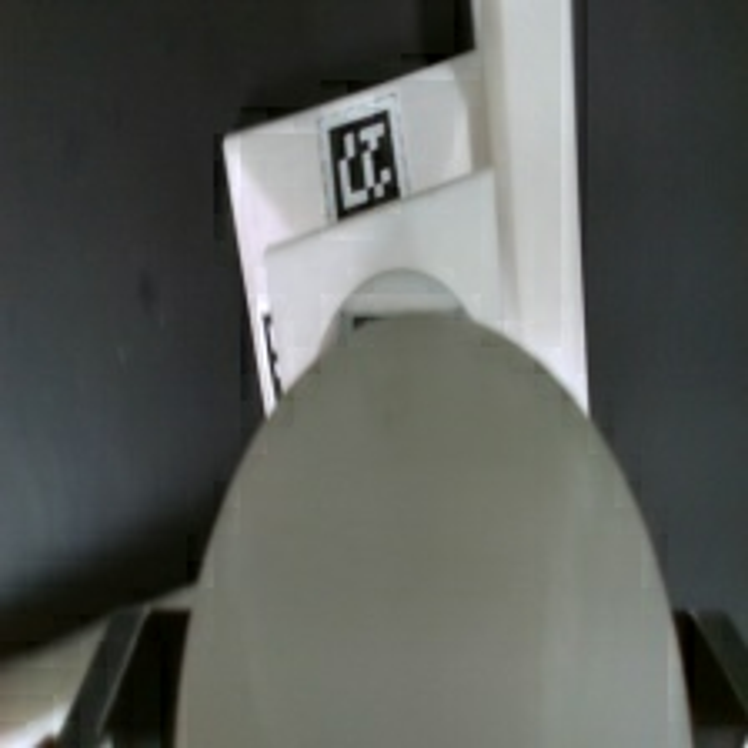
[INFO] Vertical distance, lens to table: 7.4 in
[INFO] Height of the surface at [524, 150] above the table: 1.2 in
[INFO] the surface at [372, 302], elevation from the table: 2.6 in
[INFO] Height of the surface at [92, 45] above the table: 0.0 in
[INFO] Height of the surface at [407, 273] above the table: 2.5 in
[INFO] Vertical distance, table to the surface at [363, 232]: 2.4 in
